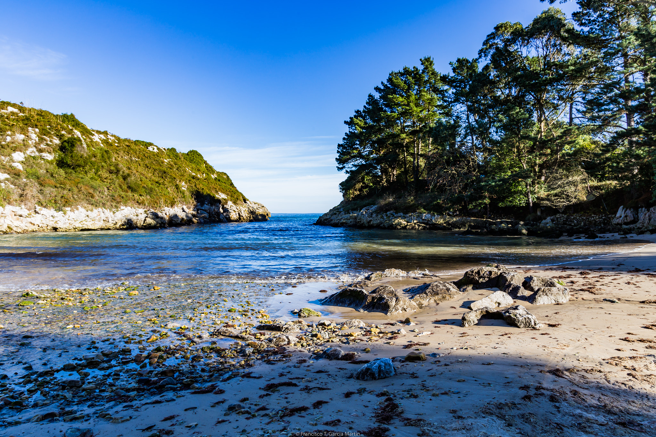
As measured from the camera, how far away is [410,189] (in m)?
40.9

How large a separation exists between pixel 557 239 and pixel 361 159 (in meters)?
30.1

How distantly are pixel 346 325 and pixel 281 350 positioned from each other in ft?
4.93

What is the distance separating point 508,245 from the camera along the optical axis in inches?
711

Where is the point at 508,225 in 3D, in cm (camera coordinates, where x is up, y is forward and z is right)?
(-58, 2641, 1555)

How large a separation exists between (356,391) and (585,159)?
28694mm

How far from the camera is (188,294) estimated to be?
8094mm

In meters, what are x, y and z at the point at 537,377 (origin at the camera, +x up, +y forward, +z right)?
(-1.51, 2.92, 2.00)

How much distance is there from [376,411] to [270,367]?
1692mm

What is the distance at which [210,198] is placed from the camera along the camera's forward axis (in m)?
56.0

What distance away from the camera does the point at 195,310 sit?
21.7ft

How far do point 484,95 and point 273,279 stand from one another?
29.1 m

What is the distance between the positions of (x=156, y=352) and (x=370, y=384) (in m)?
3.11

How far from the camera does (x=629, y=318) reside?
4.75 meters

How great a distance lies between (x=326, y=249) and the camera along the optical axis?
1866 cm

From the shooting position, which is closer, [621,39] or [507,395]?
[507,395]

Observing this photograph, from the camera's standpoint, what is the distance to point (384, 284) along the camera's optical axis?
8.63 metres

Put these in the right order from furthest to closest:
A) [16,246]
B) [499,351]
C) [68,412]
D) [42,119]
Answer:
[42,119] > [16,246] > [499,351] > [68,412]

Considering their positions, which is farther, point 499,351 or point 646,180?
point 646,180

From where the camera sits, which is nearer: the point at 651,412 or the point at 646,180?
the point at 651,412

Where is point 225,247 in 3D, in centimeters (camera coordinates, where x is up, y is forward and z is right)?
(-188, 1983, -661)

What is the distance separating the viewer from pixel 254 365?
380cm

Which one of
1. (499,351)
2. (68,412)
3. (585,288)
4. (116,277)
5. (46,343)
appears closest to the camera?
(68,412)
